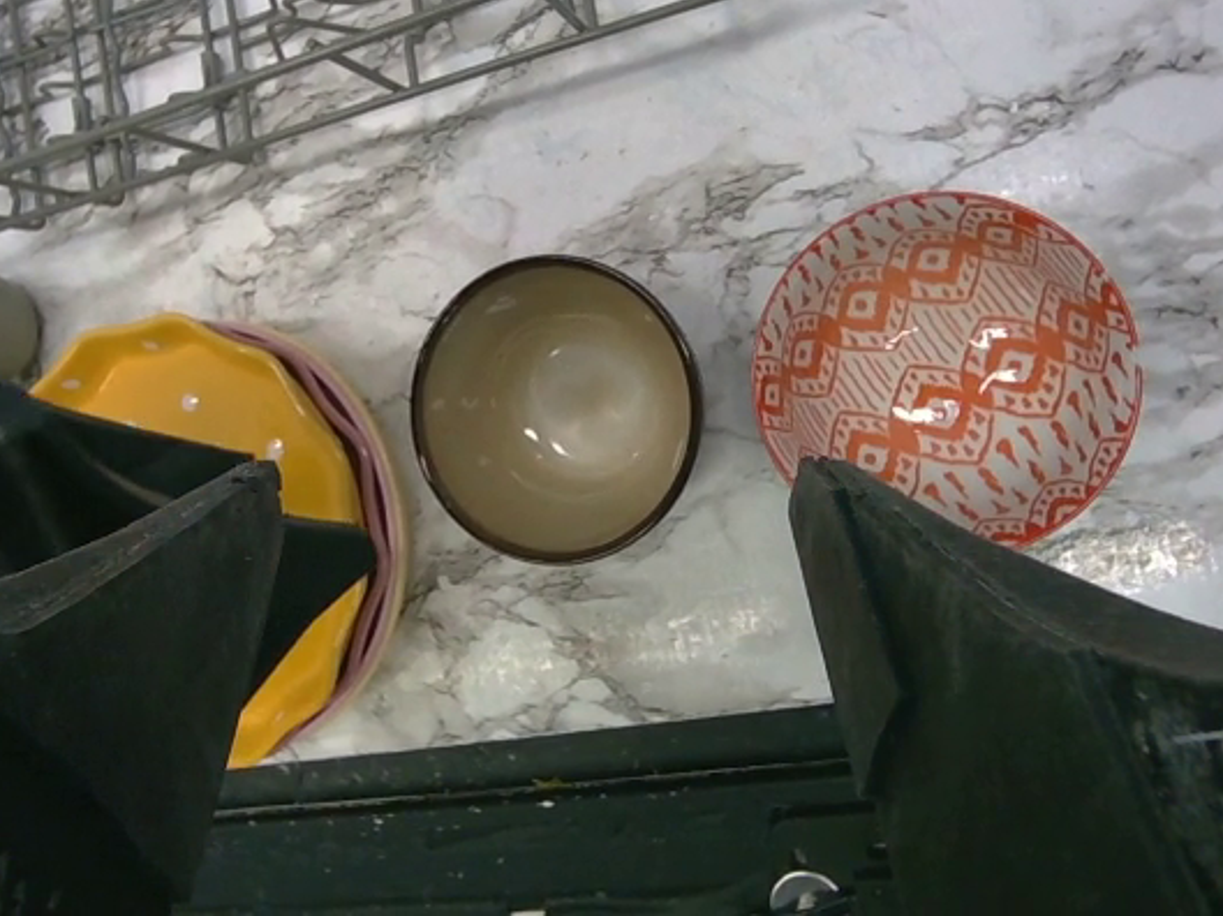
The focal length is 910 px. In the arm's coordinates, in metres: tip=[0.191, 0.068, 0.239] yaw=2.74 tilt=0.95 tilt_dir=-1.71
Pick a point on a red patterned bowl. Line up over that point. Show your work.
Red patterned bowl: at (949, 343)
Where the gripper would land: (765, 433)
Offset right in the image ~ 0.069 m
Offset up in the image ~ 0.034 m
Image right, in the arm's axes = (cos(yaw), sin(yaw)) = (cos(2.74), sin(2.74)) = (-0.920, 0.391)
Image up, in the arm's axes = (-sin(yaw), cos(yaw)) = (-0.391, -0.920)
Move = offset right * image right + offset up * image up = 0.069 * (-0.920, 0.391) + 0.034 * (-0.391, -0.920) = (-0.077, -0.004) m
New position = tip + move = (0.191, 0.068) + (-0.077, -0.004) = (0.114, 0.064) m
Length of the move = sqrt((-0.077)**2 + (-0.004)**2) = 0.077 m
Lined up before the move (within 0.02 m)? 0.077 >= 0.02, so no
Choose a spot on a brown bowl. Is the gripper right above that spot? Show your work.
Brown bowl: at (558, 412)
Where the gripper would land: (765, 433)
Offset right in the image ~ -0.086 m
Offset up in the image ~ 0.009 m
Image right, in the arm's axes = (cos(yaw), sin(yaw)) = (cos(2.74), sin(2.74)) = (-0.920, 0.391)
Image up, in the arm's axes = (-sin(yaw), cos(yaw)) = (-0.391, -0.920)
Move = offset right * image right + offset up * image up = -0.086 * (-0.920, 0.391) + 0.009 * (-0.391, -0.920) = (0.076, -0.042) m
New position = tip + move = (0.191, 0.068) + (0.076, -0.042) = (0.267, 0.026) m
Length of the move = sqrt(0.076**2 + (-0.042)**2) = 0.087 m
Lined up (within 0.02 m)? 0.087 >= 0.02, so no
